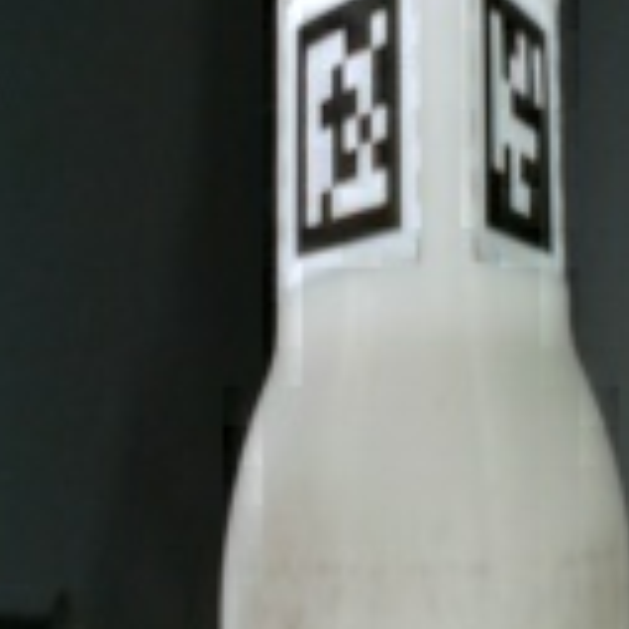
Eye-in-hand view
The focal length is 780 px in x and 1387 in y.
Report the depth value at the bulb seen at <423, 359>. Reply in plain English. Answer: The bulb seen at <423, 359> appears at a camera distance of 0.098 m.
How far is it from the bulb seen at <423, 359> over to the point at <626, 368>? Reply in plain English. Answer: The distance separating the bulb seen at <423, 359> and the point at <626, 368> is roughly 0.070 m.
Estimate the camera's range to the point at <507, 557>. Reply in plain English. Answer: Along the camera's viewing axis, the point at <507, 557> is 0.091 m out.
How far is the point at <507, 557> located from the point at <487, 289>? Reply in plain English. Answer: The distance separating the point at <507, 557> and the point at <487, 289> is roughly 0.020 m.
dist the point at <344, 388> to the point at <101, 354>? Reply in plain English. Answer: A straight line from the point at <344, 388> to the point at <101, 354> would be 0.064 m long.
